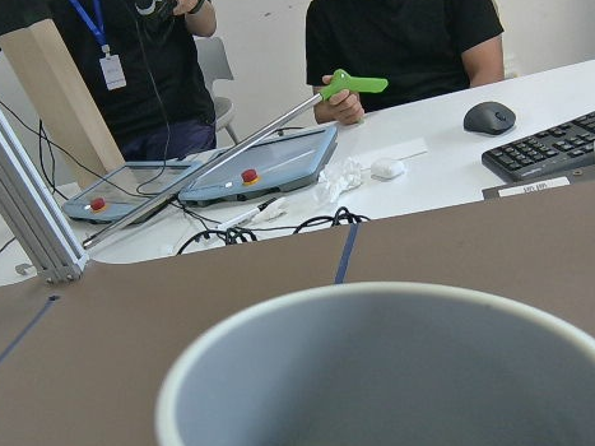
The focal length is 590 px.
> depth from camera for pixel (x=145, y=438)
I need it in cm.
Depth: 48.9 cm.
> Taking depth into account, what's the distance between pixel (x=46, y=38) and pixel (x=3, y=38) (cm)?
Looks like 8.9 cm.
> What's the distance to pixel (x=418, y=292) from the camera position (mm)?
Roughly 120 mm from the viewpoint.
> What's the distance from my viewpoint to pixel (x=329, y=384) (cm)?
About 12.5 cm from the camera.
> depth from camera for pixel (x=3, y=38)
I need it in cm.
About 135.8 cm from the camera.
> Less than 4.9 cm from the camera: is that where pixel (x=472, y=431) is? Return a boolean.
False
